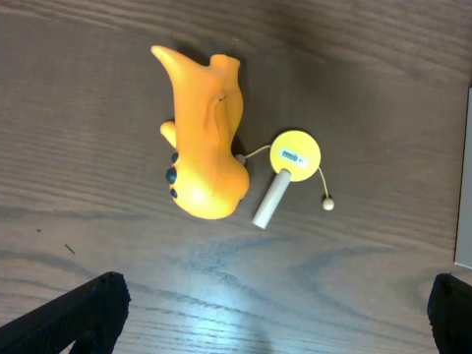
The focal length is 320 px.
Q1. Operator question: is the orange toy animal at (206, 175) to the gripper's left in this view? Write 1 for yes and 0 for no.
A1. 1

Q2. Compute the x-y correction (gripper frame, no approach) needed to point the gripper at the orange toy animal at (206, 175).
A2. You'd move 5.2 centimetres to the left and 3.7 centimetres down.

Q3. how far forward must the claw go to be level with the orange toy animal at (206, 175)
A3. That'd be 15.6 centimetres.

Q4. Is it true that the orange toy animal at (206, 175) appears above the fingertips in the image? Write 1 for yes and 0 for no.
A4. 1.

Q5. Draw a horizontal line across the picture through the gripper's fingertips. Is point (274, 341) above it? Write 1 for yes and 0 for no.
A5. 0.

